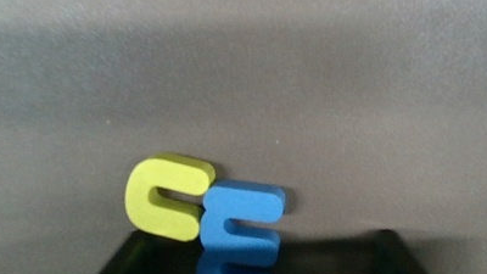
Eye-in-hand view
In which direction, left or right, would the yellow letter at pixel 166,196 travel across the frame if it were brought toward the middle?
Options: left | right
=> right
If the photo were rotated 360 degrees, which side would the yellow letter at pixel 166,196 end up on, right or left?
Options: left | right
=> left
